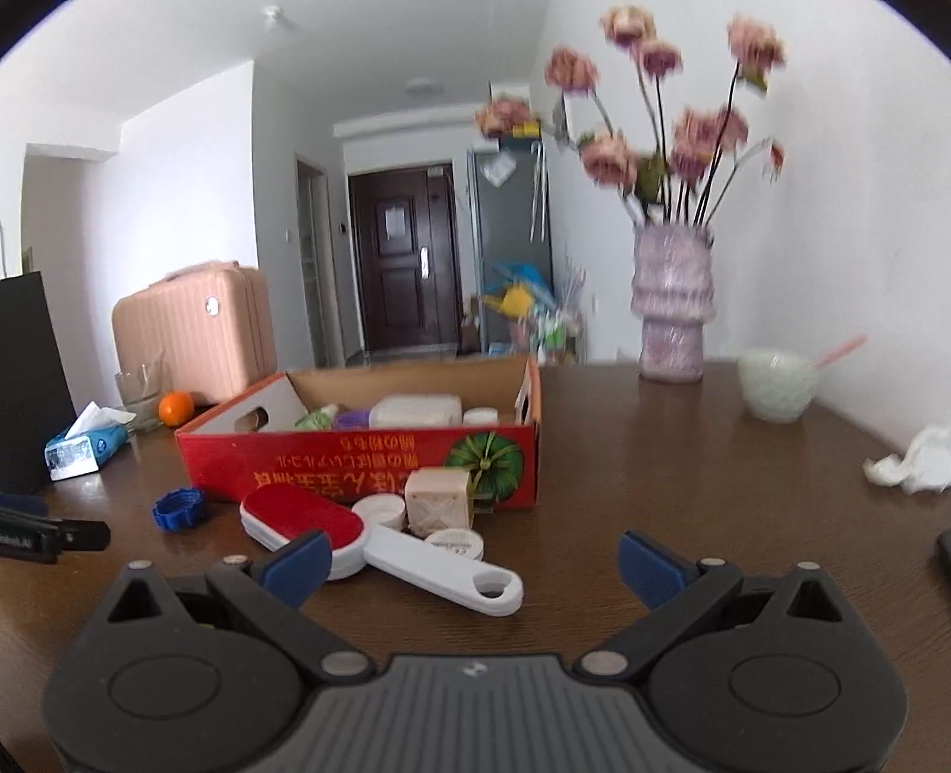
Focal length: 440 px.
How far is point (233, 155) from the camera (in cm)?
224.7
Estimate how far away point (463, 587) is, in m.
0.23
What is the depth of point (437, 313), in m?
4.87
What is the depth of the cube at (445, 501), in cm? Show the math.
True size ≈ 4.6 cm
Opposite edges: (405, 503), (472, 501)
Size in the image = sqrt((472 - 405)^2 + (503 - 501)^2) = 67 px
Distance = focal length * true size / size in the image = 440 * 4.6 / 67 = 30.2 cm
